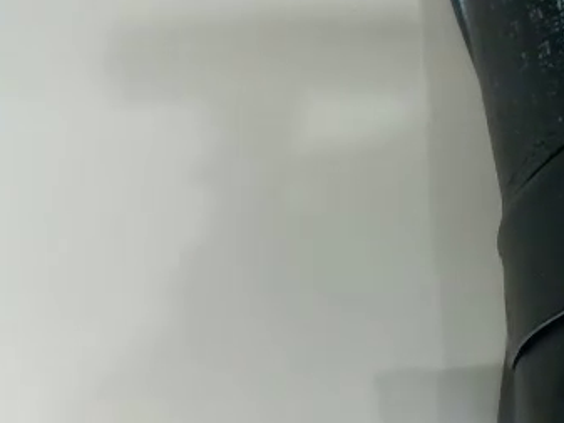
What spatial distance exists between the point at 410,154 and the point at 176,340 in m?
0.085

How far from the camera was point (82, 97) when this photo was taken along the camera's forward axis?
6.13 inches

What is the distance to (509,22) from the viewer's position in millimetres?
97

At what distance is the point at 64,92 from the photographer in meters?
0.156

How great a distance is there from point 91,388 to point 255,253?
0.071 metres

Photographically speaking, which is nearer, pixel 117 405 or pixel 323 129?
pixel 323 129

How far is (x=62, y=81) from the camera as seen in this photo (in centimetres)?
15.5

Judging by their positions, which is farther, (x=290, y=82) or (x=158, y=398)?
(x=158, y=398)

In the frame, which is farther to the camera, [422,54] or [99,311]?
[99,311]

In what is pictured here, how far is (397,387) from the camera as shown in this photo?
6.82 inches

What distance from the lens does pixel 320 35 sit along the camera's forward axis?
148 millimetres

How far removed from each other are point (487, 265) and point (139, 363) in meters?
0.106

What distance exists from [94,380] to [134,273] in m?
0.040

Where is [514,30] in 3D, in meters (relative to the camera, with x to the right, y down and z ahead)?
(0.039, -0.032, 0.095)

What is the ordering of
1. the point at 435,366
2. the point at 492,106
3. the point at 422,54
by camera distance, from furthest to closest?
the point at 435,366, the point at 422,54, the point at 492,106

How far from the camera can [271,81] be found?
15.2 cm

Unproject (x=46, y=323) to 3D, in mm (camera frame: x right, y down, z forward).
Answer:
(-73, 32, 175)

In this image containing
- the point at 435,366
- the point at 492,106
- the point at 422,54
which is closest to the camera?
the point at 492,106

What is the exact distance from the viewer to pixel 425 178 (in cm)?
15.6

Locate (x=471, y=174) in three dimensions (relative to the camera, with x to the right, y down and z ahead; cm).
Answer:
(5.0, -1.0, 15.5)

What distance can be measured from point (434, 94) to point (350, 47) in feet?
0.080

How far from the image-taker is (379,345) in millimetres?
170

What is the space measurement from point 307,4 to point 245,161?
0.043 metres
